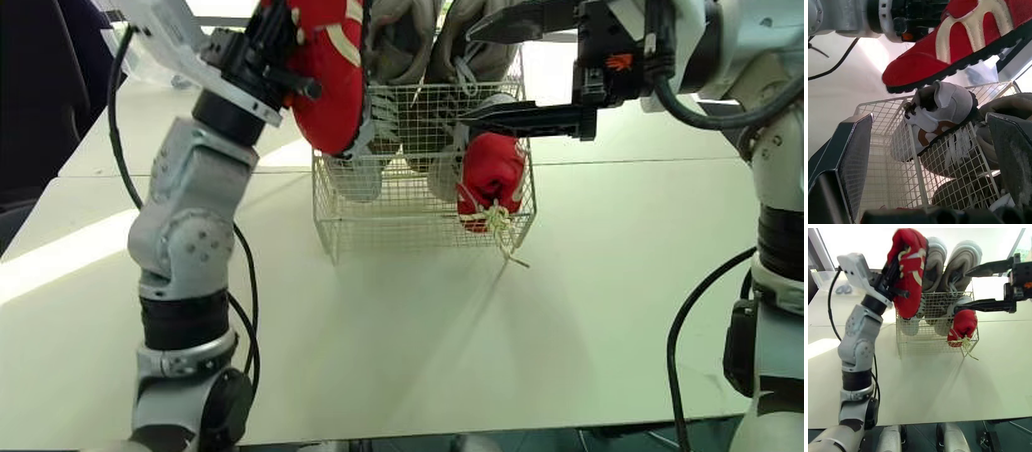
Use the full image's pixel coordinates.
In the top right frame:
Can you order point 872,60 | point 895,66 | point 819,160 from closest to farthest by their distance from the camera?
point 819,160 → point 895,66 → point 872,60

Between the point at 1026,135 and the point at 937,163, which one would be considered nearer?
the point at 1026,135

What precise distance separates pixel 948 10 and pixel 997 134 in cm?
11.2

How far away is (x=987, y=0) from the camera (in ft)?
0.472

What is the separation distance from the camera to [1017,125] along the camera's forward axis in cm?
7.7

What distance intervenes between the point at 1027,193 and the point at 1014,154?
14mm

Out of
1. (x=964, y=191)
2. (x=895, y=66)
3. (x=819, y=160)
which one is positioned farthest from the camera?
(x=964, y=191)

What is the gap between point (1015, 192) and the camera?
0.076 meters

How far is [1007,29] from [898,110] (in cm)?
21.9

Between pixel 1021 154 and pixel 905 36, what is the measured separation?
179mm

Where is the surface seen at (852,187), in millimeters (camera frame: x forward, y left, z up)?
(69, 23, -25)

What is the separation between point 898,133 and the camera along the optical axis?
0.324 metres

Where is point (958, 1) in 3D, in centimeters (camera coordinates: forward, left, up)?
(15.4, -2.9, 8.4)

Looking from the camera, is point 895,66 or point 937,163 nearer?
point 895,66

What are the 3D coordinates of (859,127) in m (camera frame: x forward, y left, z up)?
(0.080, 0.024, -0.006)

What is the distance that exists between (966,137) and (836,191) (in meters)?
0.246

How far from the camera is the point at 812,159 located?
6.2 cm

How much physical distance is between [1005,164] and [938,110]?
6.62 inches

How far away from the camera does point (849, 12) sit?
0.225 meters

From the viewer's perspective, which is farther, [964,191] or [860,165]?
[964,191]

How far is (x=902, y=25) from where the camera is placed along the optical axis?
203mm

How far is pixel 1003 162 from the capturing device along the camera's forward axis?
8.7 centimetres

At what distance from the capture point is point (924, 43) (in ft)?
0.573
